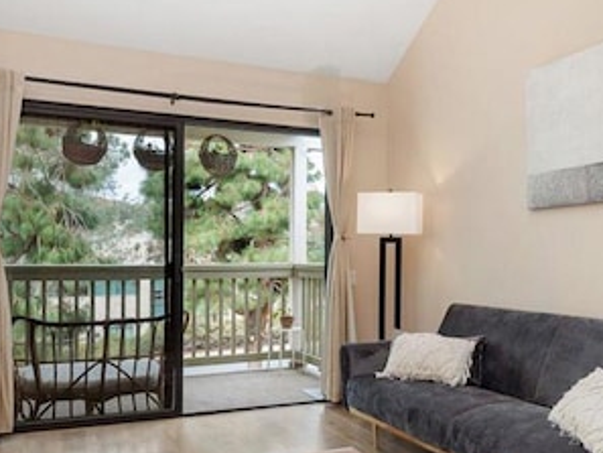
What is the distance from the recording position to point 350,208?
472 cm

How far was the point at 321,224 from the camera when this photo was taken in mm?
5157

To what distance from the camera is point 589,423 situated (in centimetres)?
216

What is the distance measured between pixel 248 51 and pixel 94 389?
8.17ft

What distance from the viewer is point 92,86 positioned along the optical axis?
13.3ft

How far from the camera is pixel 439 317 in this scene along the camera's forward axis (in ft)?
14.0

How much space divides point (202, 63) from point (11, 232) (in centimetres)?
167

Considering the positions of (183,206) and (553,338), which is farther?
(183,206)

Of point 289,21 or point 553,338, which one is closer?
point 553,338

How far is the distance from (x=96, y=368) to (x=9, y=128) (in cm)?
159

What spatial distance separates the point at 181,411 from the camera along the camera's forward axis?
4.23 m

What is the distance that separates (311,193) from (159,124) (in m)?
1.78

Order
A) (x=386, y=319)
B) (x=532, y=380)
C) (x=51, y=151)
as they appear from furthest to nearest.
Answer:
(x=386, y=319) → (x=51, y=151) → (x=532, y=380)

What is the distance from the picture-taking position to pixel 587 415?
2201mm

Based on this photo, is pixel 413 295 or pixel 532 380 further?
pixel 413 295

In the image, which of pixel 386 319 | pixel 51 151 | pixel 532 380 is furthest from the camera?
pixel 386 319

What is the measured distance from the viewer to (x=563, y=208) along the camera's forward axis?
3230mm

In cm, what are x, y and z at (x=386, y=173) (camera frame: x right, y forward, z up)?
(69, 501, 42)

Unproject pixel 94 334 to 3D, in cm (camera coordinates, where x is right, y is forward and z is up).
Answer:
(-137, 416, -72)

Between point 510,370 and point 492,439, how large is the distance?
79cm

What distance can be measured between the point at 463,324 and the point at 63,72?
292 cm

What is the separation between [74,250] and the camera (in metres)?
4.10

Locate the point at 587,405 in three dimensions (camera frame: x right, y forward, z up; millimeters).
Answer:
(1067, 2254, -666)
